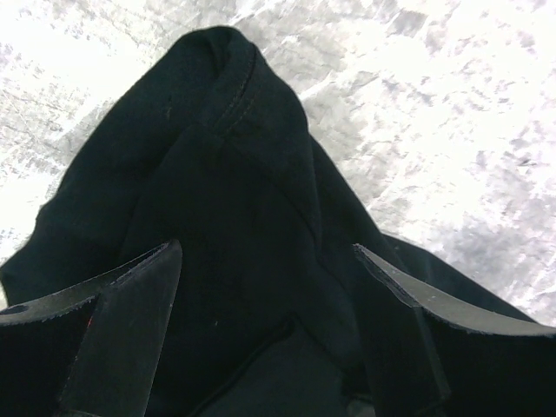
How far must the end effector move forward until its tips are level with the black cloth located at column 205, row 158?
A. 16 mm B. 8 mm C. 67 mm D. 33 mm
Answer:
D.
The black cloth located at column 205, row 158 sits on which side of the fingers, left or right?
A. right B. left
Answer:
B.
